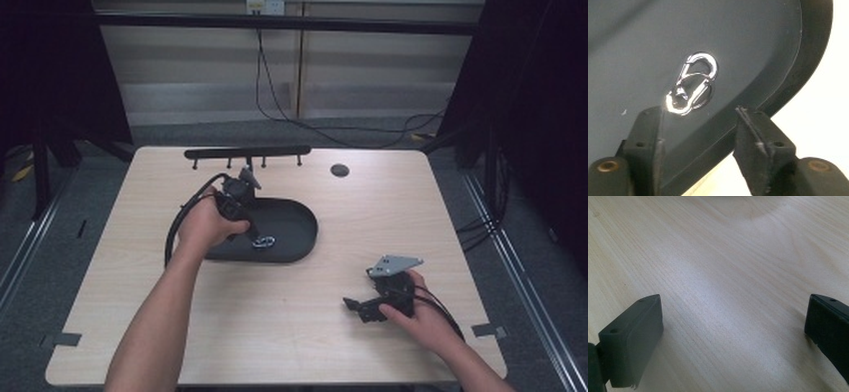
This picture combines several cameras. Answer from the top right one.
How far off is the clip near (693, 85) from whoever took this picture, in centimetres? Roughly 17.2 cm from the viewpoint.
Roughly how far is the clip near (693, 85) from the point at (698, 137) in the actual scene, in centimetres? It comes to 3.6 cm.
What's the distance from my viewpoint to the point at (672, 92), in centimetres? 16.7 cm or so.
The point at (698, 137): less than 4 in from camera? nope
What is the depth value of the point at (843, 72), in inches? About 8.3 in.
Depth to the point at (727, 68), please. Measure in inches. I'd say 7.1 in.
